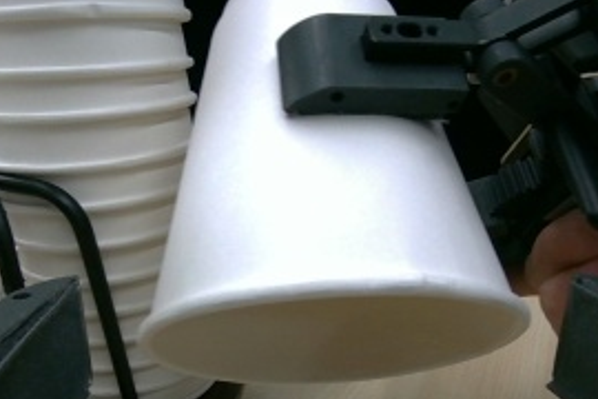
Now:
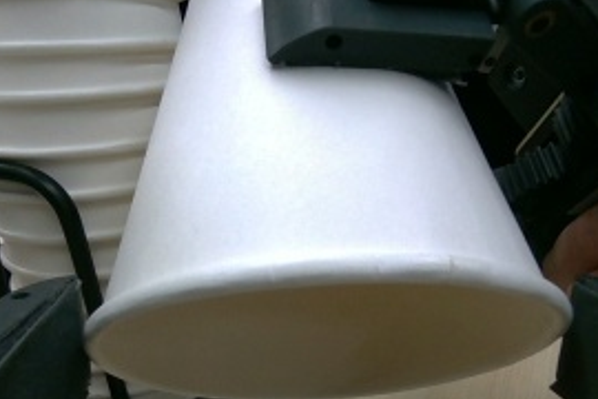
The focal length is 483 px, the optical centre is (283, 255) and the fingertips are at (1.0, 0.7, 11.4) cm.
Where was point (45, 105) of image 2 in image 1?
[61, 124]
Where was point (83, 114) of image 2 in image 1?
[96, 132]
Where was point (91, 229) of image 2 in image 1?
[103, 238]
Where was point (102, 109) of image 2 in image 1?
[115, 127]
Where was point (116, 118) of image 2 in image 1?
[127, 135]
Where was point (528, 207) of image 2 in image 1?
[511, 212]
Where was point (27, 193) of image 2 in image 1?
[43, 206]
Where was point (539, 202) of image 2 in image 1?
[519, 209]
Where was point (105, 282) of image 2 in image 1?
[117, 288]
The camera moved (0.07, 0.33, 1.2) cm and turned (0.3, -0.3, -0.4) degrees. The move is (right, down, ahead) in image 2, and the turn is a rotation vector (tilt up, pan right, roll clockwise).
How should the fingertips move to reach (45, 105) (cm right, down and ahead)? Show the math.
Same point in image 1: (61, 124)
Lens distortion: small
With the camera's turn undone = (61, 124) rotated by (-0.3, 0.3, 0.4) degrees = (65, 125)
Parallax in x = 65 − 45 = 20 px
Pixels from centre = 65 − 283 = -218 px
Depth = (focal length × move right − pixels from centre × move ahead) / parallax = (483 × 0.07 − (-218) × 1.2) / 20 = (33.81 − (-261.6)) / 20 = 295.41 / 20 = 14.8 cm
Right of the camera = (x − centre x) × depth / focal length = (45 − 283) × 14.8 / 483 = -7.3 cm
Down from the camera = (y − centre y) × depth / focal length = (105 − 255) × 14.8 / 483 = -4.6 cm
Offset = (right, down, depth) − fingertips = (-7.3, -4.6, 14.8) − (1.0, 0.7, 11.4) = (-8.3, -5.3, 3.4) cm
If I closed now, would that point be between the fingertips? no
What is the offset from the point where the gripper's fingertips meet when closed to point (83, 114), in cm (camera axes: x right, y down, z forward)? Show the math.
Same point in image 1: (96, 132)
Lens distortion: small
With the camera's turn undone = (96, 132) rotated by (-0.3, 0.3, 0.4) degrees = (100, 134)
Parallax in y = 134 − 114 = 20 px
Pixels from centre = 134 − 255 = -121 px
Depth = (focal length × move down − pixels from centre × move ahead) / parallax = (483 × 0.33 − (-121) × 1.2) / 20 = (159.39 − (-145.2)) / 20 = 304.59 / 20 = 15.2 cm
Right of the camera = (x − centre x) × depth / focal length = (83 − 283) × 15.2 / 483 = -6.3 cm
Down from the camera = (y − centre y) × depth / focal length = (114 − 255) × 15.2 / 483 = -4.4 cm
Offset = (right, down, depth) − fingertips = (-6.3, -4.4, 15.2) − (1.0, 0.7, 11.4) = (-7.3, -5.1, 3.8) cm
If I closed now, would that point be between the fingertips? no
